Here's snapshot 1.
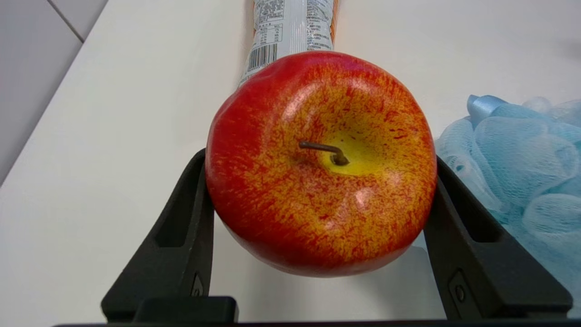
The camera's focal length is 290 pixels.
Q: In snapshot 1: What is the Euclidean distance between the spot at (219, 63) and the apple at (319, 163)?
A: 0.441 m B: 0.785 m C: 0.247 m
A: C
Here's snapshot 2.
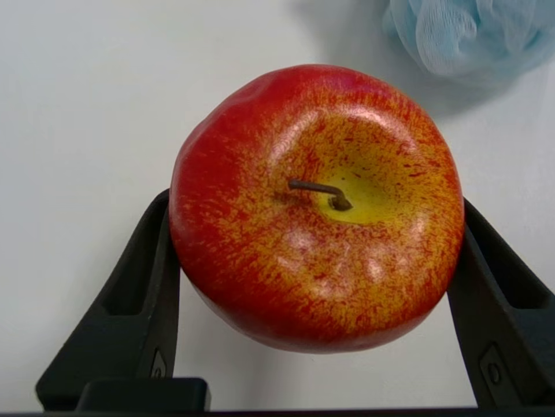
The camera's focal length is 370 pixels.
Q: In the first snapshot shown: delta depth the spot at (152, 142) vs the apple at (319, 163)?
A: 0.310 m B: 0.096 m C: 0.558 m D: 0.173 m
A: D
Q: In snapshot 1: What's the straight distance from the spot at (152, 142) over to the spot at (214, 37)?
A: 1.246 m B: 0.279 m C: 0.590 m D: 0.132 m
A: D
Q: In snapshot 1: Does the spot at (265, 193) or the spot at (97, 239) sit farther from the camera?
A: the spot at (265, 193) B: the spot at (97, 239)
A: B
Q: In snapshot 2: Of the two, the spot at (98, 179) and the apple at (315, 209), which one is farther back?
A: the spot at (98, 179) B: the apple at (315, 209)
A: A
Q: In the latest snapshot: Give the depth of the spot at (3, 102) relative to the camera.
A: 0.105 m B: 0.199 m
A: B
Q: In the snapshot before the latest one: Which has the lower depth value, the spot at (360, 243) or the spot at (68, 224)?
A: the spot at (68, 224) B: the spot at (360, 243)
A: B
